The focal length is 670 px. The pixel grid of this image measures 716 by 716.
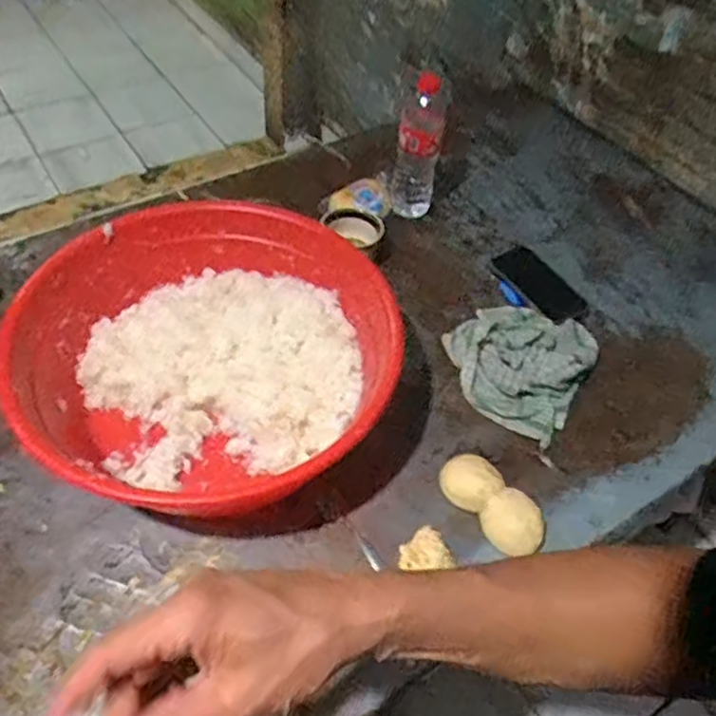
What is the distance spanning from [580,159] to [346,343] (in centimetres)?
54.5

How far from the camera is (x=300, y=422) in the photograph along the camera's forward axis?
0.793m

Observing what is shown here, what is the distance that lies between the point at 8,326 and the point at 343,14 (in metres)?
1.889

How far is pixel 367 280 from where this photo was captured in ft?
2.675

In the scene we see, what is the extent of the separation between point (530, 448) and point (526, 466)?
1.00 inches

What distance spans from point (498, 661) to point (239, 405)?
0.505m

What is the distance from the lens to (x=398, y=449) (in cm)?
82.2

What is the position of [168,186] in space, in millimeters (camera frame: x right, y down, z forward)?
(-674, -610, 2381)

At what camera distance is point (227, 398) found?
0.817 meters

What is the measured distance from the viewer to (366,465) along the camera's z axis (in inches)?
31.55

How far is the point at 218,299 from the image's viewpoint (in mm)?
878

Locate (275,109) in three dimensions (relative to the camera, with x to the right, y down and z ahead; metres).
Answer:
(-0.341, -1.031, 2.779)

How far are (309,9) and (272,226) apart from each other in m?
1.729

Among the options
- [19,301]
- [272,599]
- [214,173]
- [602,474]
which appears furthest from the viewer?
[214,173]

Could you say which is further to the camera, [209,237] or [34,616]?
[209,237]

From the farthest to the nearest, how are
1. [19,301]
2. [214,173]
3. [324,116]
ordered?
[324,116]
[214,173]
[19,301]

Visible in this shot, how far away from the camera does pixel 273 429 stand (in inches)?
31.18

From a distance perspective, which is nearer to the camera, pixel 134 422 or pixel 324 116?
pixel 134 422

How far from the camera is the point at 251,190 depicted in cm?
115.8

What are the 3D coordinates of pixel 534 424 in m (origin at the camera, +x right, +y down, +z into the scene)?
(0.223, 0.085, 0.846)

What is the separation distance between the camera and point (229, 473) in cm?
78.6

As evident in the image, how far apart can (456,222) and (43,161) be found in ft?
6.582

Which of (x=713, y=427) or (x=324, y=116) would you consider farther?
(x=324, y=116)
